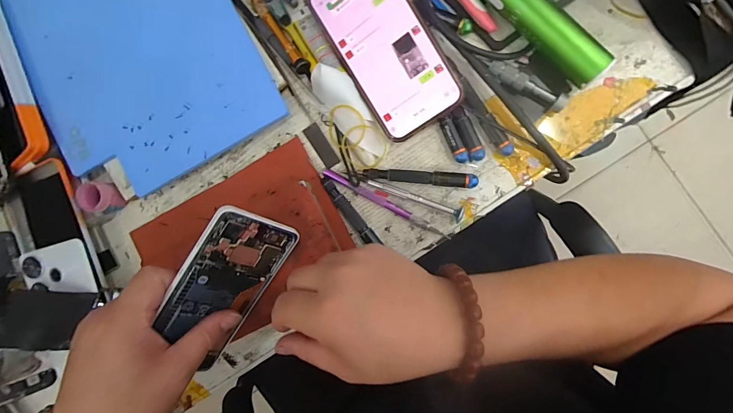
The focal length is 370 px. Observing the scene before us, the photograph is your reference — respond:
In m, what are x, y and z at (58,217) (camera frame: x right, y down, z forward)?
(-0.317, 0.011, 0.385)

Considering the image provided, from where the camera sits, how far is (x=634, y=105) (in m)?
0.34

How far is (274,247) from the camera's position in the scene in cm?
31.8

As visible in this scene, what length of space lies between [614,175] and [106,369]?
1242mm

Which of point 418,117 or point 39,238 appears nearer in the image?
point 418,117

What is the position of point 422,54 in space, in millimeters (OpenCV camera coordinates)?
(49, -133, 329)

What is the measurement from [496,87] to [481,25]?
0.06 m

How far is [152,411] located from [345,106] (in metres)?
0.28

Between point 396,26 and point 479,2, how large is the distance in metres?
0.08

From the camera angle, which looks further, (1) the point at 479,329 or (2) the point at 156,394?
(2) the point at 156,394

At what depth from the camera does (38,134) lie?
36.0cm

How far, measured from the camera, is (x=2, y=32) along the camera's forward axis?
0.37m

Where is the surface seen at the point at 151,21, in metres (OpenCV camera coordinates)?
(-0.247, -0.213, 0.430)

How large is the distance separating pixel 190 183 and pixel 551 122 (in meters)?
0.36

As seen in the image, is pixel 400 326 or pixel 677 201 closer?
pixel 400 326

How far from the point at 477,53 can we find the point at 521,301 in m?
0.22

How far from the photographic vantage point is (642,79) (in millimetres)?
336

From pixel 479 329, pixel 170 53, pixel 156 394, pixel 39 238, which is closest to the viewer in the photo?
pixel 479 329

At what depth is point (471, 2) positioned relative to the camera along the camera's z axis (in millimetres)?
338

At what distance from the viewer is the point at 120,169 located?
1.244 ft

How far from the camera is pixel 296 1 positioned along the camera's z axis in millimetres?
370

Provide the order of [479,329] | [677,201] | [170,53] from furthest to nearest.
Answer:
1. [677,201]
2. [170,53]
3. [479,329]

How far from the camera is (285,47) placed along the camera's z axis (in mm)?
359
